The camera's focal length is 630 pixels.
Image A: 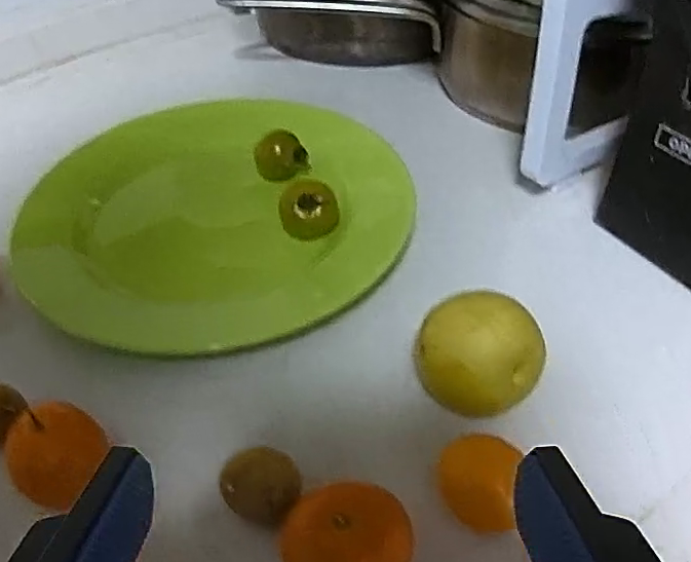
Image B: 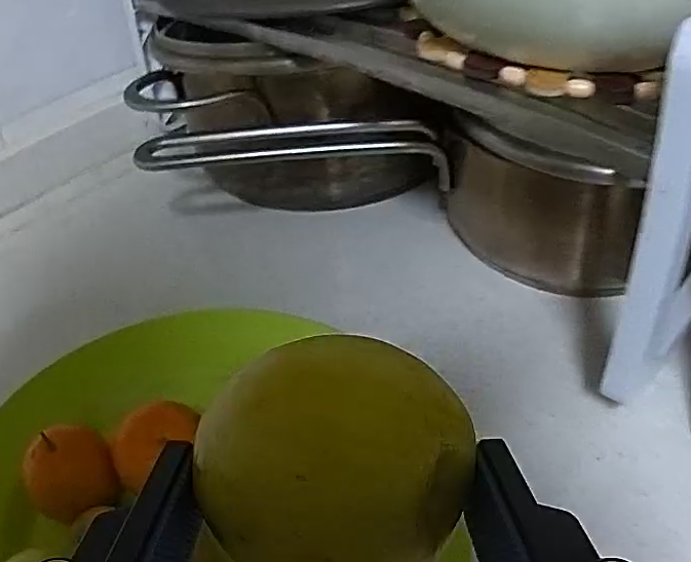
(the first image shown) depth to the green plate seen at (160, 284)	0.306 metres.
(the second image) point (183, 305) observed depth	0.340 metres.
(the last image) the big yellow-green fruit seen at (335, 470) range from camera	0.091 metres.
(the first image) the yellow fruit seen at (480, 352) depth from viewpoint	0.227 metres.
